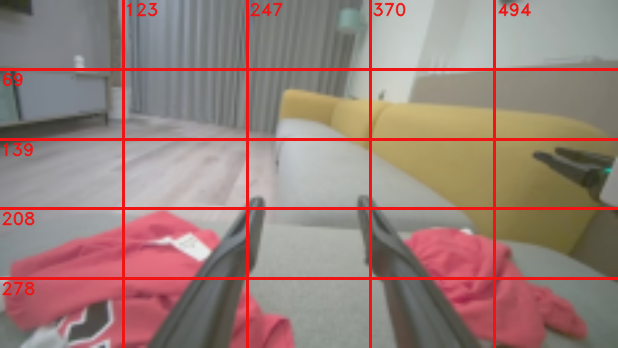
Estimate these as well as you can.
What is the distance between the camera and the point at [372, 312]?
Approx. 25.1 centimeters

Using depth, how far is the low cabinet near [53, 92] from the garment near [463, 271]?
Approx. 255.7 centimeters

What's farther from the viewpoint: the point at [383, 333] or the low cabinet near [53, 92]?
The low cabinet near [53, 92]

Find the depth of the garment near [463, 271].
Approx. 28.2 centimeters

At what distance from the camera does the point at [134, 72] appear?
Approx. 302.7 centimeters

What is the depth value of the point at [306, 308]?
Approx. 24.1 centimeters

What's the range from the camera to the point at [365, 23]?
Approx. 291.9 centimeters

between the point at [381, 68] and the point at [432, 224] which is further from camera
The point at [381, 68]

